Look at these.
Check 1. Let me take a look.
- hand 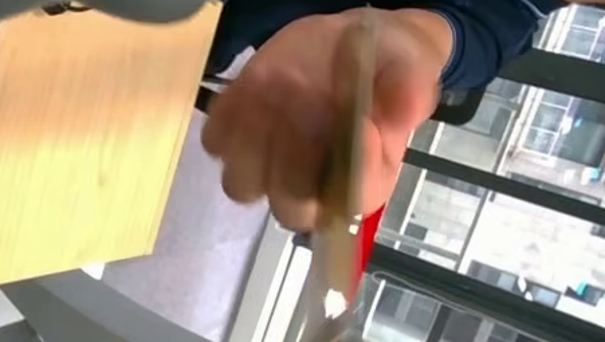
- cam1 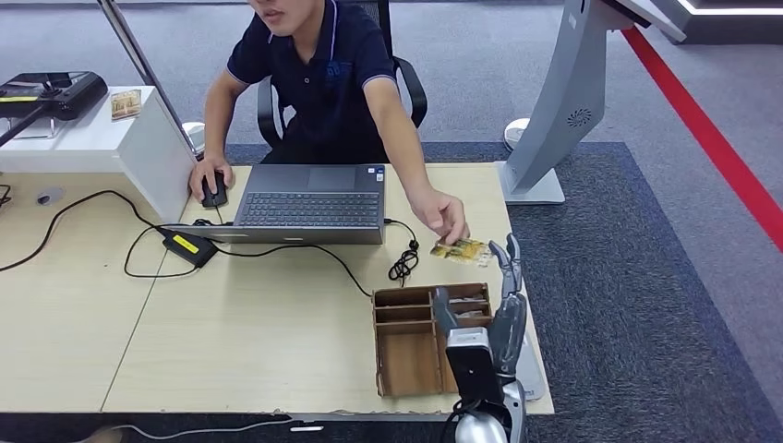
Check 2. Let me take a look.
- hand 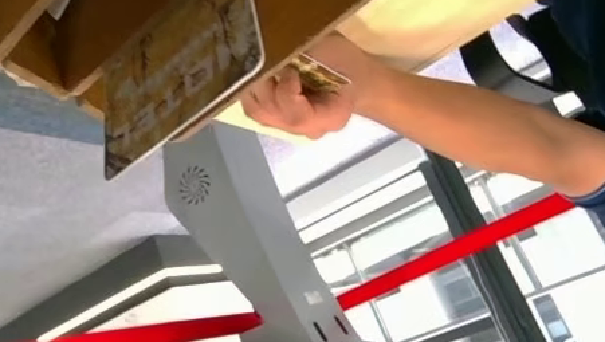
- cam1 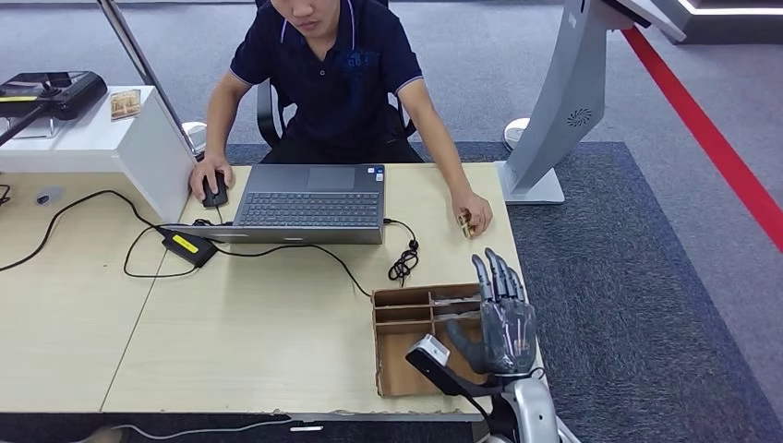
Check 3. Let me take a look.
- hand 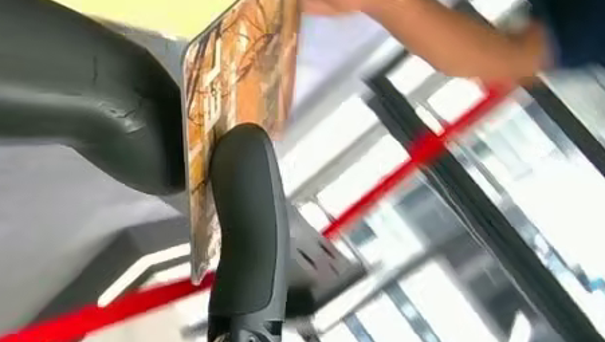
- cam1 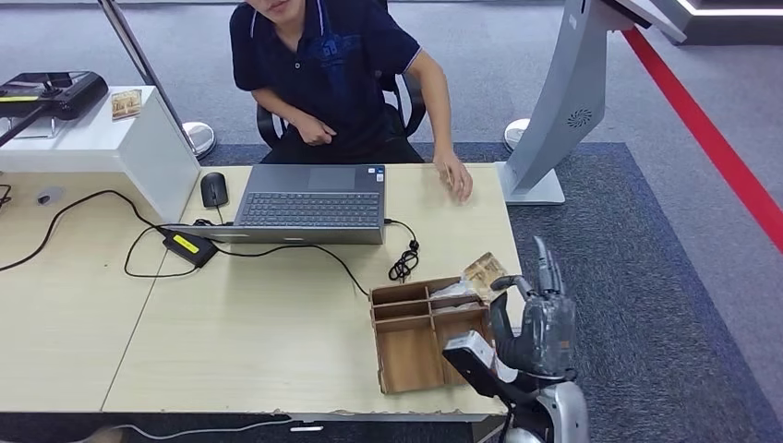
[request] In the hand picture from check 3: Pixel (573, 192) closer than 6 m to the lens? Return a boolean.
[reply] true
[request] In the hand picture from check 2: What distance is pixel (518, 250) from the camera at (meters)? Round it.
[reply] Its depth is about 3.4 m.
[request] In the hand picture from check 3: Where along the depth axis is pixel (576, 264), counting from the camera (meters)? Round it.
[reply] Roughly 3.2 m.
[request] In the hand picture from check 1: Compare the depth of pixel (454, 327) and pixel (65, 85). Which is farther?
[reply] Looks like pixel (454, 327).
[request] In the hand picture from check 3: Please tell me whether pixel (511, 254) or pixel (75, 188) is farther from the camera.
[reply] My answer is pixel (511, 254).
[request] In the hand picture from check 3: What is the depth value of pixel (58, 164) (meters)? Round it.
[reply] 2.2 m, roughly.
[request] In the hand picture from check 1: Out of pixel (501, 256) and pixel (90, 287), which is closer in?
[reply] Going with pixel (90, 287).
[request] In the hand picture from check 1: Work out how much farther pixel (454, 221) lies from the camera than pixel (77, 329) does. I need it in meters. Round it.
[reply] Something like 2.2 m.
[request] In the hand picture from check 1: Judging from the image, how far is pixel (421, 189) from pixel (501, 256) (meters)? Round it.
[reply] Somewhere around 0.6 m.
